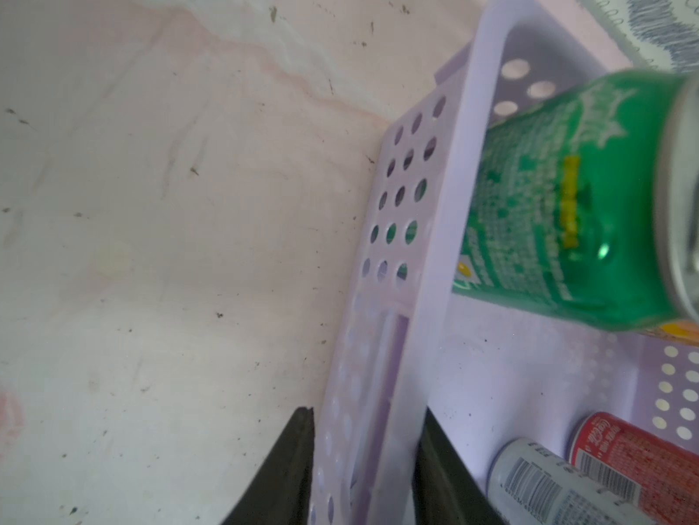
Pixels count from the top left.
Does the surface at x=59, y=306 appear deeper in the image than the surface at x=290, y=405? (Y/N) N
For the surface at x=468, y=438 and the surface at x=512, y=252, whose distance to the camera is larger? the surface at x=468, y=438
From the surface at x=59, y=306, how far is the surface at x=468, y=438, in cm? approximately 22.1 centimeters
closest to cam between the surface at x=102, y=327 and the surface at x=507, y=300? the surface at x=507, y=300
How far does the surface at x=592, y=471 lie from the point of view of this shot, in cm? approximately 21.3 centimeters
